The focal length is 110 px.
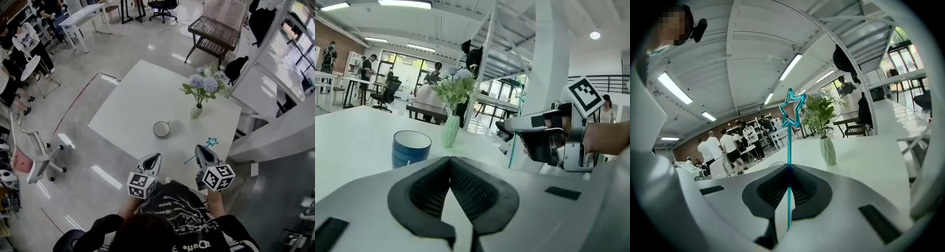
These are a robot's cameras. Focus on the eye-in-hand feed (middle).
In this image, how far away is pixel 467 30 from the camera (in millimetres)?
2600

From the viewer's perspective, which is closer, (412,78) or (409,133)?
(409,133)

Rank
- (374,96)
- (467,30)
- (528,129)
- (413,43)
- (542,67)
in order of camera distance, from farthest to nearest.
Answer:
(413,43)
(467,30)
(374,96)
(542,67)
(528,129)

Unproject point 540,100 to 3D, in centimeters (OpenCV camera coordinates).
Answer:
(55.2, -18.5, 81.3)

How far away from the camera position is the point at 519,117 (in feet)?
0.68

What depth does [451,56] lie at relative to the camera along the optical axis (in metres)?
4.09

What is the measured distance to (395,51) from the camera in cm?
331.1

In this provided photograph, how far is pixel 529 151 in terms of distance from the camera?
22.4 centimetres

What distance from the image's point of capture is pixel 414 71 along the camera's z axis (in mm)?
3872

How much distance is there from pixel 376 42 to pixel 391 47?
0.92 metres

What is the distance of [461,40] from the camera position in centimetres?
331.2

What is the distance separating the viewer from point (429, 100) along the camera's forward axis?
221.2 cm

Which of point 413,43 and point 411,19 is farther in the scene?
point 413,43

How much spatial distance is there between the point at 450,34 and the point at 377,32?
3311 mm

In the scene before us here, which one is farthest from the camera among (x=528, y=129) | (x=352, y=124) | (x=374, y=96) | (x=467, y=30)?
(x=467, y=30)

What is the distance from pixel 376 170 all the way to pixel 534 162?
106.5 cm

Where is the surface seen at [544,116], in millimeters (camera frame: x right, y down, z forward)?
(131, -12, 188)

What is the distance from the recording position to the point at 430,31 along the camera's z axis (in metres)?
2.83

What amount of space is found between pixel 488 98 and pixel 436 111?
0.82 meters

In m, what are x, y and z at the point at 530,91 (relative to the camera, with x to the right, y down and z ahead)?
(0.532, -0.292, 0.927)

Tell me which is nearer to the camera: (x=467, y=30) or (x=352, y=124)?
(x=352, y=124)

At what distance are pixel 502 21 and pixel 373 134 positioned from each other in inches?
61.14

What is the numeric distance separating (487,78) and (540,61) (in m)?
1.47
